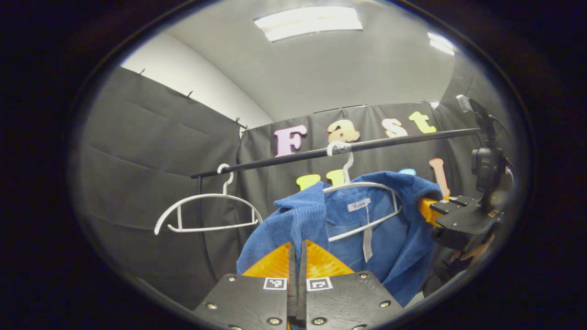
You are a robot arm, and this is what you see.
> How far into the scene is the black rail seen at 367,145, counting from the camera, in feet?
0.8 ft
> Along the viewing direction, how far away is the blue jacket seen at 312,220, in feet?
0.5 ft
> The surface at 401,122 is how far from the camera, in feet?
2.5 ft
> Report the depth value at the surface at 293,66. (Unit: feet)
5.5 ft
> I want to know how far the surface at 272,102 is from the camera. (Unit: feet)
8.3 ft
